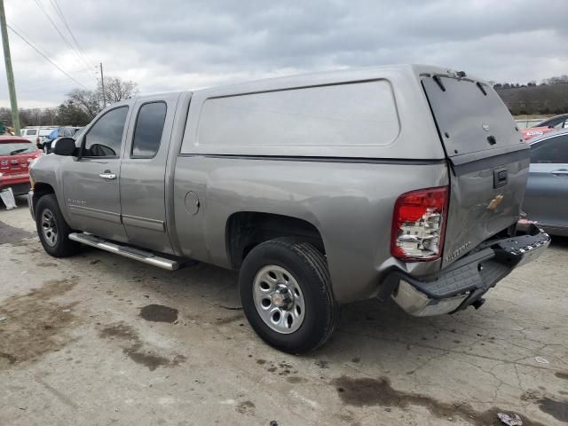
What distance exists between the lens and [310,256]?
3180 millimetres

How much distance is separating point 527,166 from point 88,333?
387cm

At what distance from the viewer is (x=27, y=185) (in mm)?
10461

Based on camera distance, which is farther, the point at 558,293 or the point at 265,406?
the point at 558,293

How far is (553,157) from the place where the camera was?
5922 millimetres

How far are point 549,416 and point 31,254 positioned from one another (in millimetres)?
6163

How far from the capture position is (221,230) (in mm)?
3670

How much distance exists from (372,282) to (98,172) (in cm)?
324

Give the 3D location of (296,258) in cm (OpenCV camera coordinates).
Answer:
(9, 31, 317)

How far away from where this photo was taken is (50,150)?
562cm

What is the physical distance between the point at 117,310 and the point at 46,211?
2352mm

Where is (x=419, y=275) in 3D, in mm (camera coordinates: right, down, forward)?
(819, 379, 2809)

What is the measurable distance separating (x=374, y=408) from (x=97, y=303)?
2911 mm

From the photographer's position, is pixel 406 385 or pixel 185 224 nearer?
pixel 406 385

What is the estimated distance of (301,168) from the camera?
3.12 metres

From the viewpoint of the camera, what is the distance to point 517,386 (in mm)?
3021

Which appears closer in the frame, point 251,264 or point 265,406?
point 265,406

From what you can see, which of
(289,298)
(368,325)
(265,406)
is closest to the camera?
(265,406)

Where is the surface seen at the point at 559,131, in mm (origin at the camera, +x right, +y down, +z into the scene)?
(3537, -1042, 5957)

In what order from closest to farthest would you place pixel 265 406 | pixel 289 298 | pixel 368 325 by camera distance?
pixel 265 406
pixel 289 298
pixel 368 325

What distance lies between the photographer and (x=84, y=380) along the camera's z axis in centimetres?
314

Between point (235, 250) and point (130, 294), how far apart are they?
1.59m

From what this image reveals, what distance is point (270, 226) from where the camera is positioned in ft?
12.1
